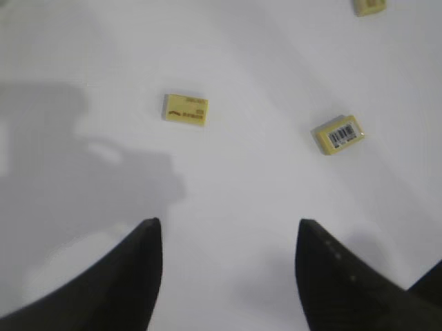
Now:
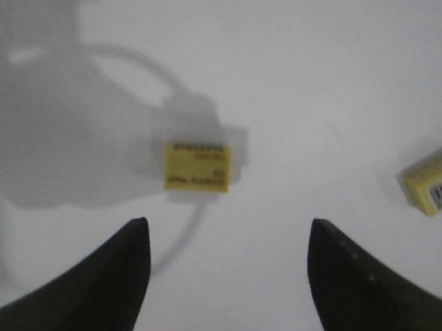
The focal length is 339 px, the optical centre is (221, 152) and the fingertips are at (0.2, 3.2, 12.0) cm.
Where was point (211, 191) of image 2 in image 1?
[195, 123]
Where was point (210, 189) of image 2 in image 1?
[194, 121]
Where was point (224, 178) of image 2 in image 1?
[203, 115]
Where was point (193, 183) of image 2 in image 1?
[183, 116]
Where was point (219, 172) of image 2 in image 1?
[200, 111]
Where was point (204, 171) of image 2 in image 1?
[191, 109]
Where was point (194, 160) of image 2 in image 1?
[185, 101]
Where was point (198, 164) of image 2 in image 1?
[188, 104]
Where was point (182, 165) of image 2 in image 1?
[178, 104]
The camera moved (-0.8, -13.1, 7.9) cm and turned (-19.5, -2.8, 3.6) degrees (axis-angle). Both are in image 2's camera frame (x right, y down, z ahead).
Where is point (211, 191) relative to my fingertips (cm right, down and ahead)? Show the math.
In image 1: (195, 123)
Lens distortion: small
Without the rotation = (195, 123) rotated by (19.5, 2.8, -3.6) degrees = (204, 0)
Parallax in y = 0 - 191 = -191 px
Pixels from centre = 0 - 152 = -152 px
Depth = (focal length * move down - pixels from centre * move ahead) / parallax = (339 * (-13.1) - (-152) * 7.9) / (-191) = (-4440.9 - (-1200.8)) / (-191) = -3240.1 / (-191) = 17.0 cm
Right of the camera = (x - centre x) * depth / focal length = (211 - 221) * 17.0 / 339 = -0.5 cm
Down from the camera = (y - centre y) * depth / focal length = (191 - 152) * 17.0 / 339 = 2.0 cm
Offset = (right, down, depth) - fingertips = (-0.5, 2.0, 17.0) - (0.2, 3.2, 12.0) = (-0.7, -1.2, 5.0) cm
Is that point where the fingertips would close? no
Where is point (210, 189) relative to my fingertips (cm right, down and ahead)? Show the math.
In image 1: (194, 121)
Lens distortion: small
Without the rotation = (194, 121) rotated by (19.5, 2.8, -3.6) degrees = (203, -2)
Parallax in y = -2 - 189 = -191 px
Pixels from centre = -2 - 152 = -154 px
Depth = (focal length * move down - pixels from centre * move ahead) / parallax = (339 * (-13.1) - (-154) * 7.9) / (-191) = (-4440.9 - (-1216.6)) / (-191) = -3224.3 / (-191) = 16.9 cm
Right of the camera = (x - centre x) * depth / focal length = (210 - 221) * 16.9 / 339 = -0.5 cm
Down from the camera = (y - centre y) * depth / focal length = (189 - 152) * 16.9 / 339 = 1.8 cm
Offset = (right, down, depth) - fingertips = (-0.5, 1.8, 16.9) - (0.2, 3.2, 12.0) = (-0.7, -1.4, 4.9) cm
Is that point where the fingertips would close? no
